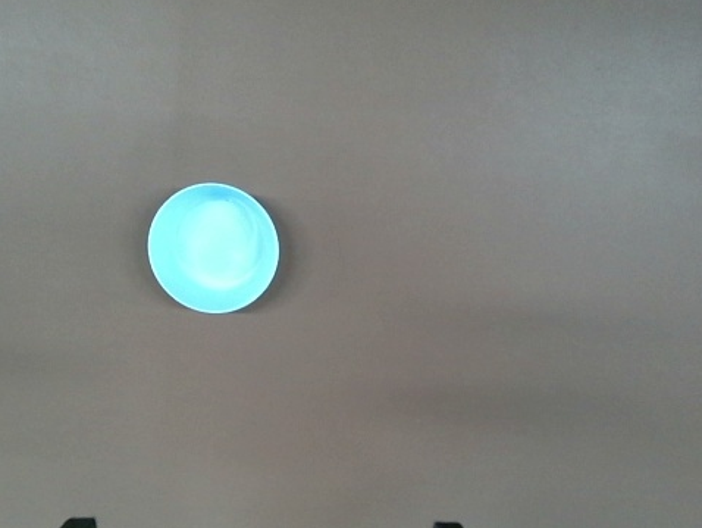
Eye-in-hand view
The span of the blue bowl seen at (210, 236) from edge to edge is 12cm.
